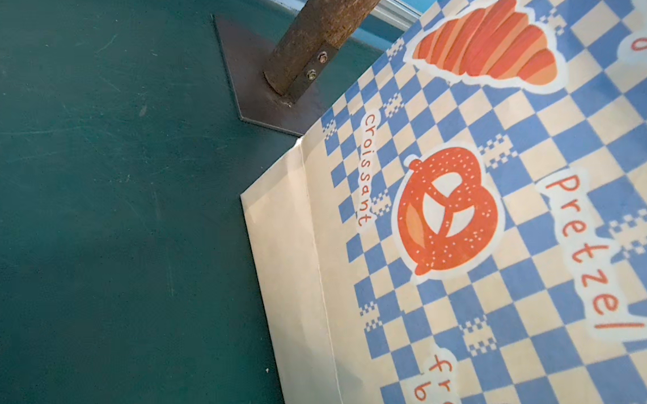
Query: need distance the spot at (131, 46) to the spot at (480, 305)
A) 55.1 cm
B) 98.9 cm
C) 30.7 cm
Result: C)
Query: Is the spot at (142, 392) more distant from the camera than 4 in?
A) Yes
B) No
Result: A)
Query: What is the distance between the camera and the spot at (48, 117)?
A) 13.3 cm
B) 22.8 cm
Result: B)
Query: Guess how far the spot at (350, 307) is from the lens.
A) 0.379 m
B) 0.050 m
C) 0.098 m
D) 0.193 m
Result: D)
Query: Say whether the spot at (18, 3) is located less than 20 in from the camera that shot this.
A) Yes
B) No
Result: A)
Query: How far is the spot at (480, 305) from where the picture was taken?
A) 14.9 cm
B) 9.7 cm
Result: A)
